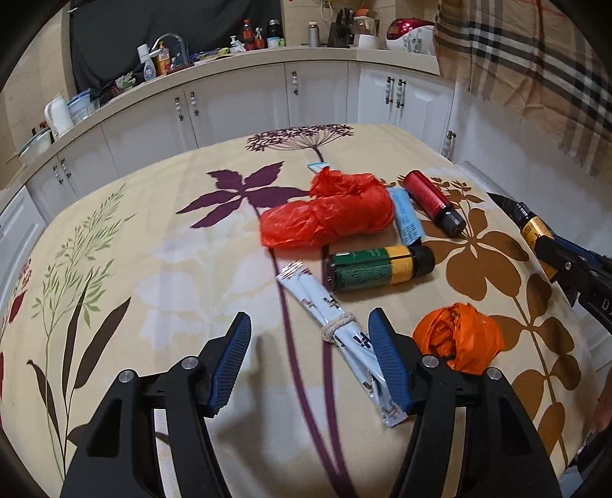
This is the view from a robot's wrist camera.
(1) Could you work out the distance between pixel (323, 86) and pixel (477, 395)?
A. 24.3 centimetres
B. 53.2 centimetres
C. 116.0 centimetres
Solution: C
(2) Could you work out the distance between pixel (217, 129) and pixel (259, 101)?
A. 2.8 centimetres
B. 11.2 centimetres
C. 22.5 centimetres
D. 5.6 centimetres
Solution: C
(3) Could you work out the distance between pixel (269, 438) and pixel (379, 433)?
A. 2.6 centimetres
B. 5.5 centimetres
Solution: B
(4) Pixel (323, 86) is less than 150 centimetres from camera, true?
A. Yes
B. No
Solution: A
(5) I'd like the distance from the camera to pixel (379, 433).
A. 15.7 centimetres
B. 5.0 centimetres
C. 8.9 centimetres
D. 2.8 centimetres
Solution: C
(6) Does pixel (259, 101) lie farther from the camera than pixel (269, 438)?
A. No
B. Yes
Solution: B
